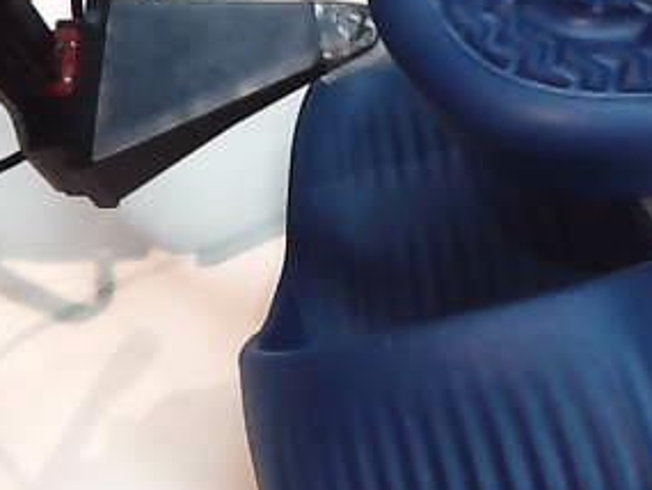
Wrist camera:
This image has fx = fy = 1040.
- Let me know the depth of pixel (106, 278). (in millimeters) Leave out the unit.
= 354
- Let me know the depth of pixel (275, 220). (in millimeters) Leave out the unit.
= 342
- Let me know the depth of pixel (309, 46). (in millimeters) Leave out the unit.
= 246
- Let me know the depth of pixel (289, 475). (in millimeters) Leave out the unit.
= 222
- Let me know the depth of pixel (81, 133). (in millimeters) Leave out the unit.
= 254
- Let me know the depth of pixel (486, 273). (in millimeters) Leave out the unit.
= 274
